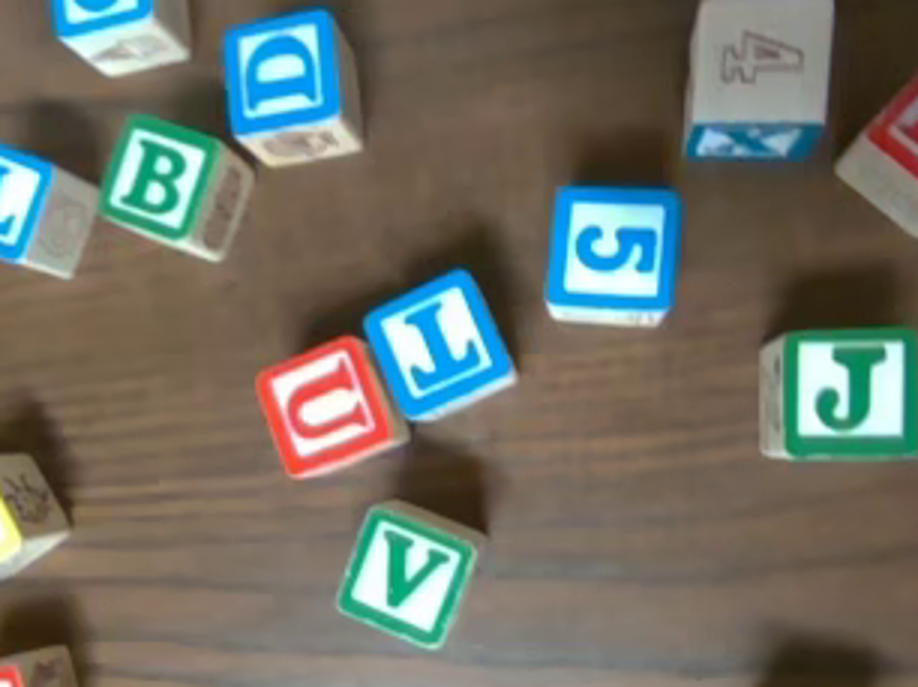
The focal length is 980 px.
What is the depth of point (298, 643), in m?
0.292
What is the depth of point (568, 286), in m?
0.242
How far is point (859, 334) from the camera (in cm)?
22.6
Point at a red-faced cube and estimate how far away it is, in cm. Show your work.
Location: (334, 418)
Opposite edges: (307, 351), (352, 462)
Size in pixels = √((352 - 307)² + (462 - 351)²) = 120 px
True size ≈ 3.2 cm
Depth = focal length · true size / size in pixels = 980 · 3.2 / 120 = 26.1 cm
